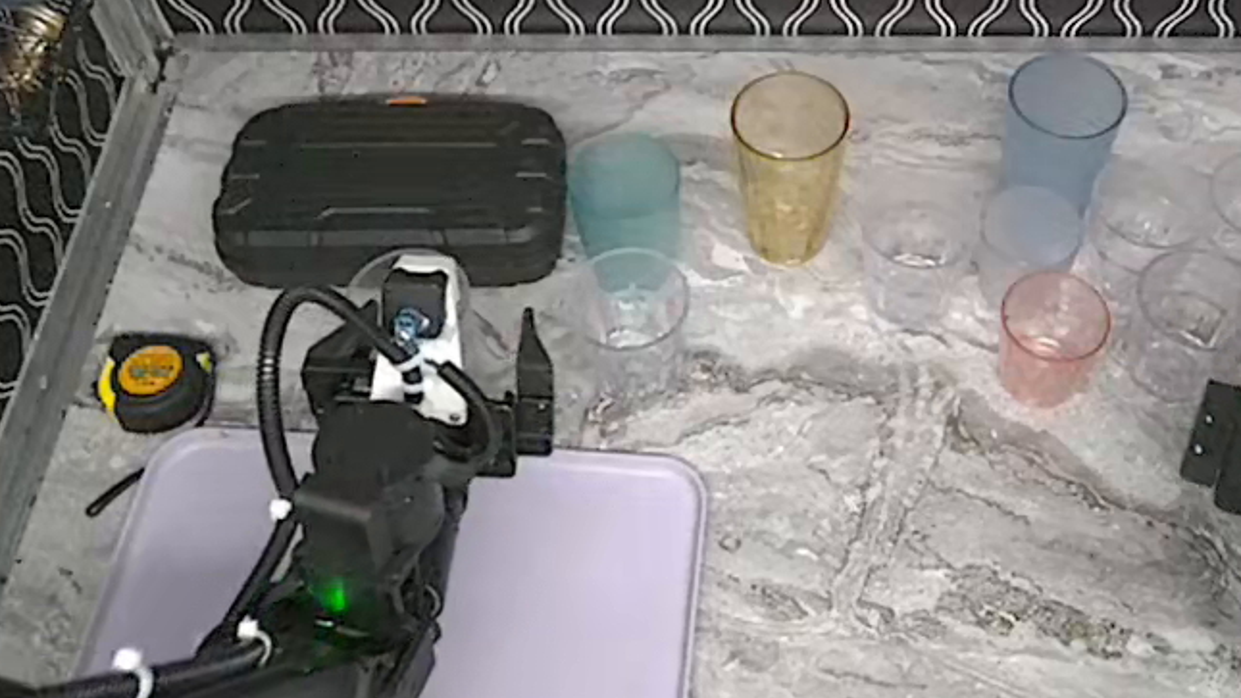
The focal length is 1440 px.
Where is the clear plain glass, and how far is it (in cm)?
(920, 237), 107.5 cm
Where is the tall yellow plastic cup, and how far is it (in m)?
(789, 135), 0.996 m
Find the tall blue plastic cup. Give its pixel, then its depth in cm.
(1064, 110), 99.4 cm
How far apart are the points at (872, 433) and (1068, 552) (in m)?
0.152
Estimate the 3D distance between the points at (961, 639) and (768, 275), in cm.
30.3
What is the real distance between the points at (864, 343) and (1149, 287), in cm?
20.5
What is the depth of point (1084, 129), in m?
0.986
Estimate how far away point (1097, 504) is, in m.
0.961
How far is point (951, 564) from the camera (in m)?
0.937
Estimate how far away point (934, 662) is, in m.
0.896
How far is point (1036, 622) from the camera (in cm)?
91.4
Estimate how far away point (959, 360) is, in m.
1.036
